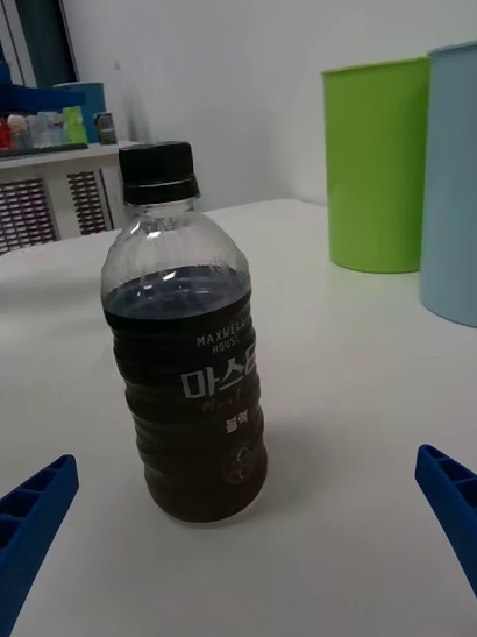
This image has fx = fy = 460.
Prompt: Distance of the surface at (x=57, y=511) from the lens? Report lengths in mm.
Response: 128 mm

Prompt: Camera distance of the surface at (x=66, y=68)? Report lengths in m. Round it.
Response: 3.17 m

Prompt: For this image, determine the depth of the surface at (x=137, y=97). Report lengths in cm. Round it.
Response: 194 cm

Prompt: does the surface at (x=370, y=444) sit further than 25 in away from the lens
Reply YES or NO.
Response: NO

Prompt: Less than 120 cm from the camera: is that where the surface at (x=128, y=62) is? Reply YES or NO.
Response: NO

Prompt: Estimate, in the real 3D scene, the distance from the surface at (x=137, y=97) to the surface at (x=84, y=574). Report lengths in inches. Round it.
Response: 81 in

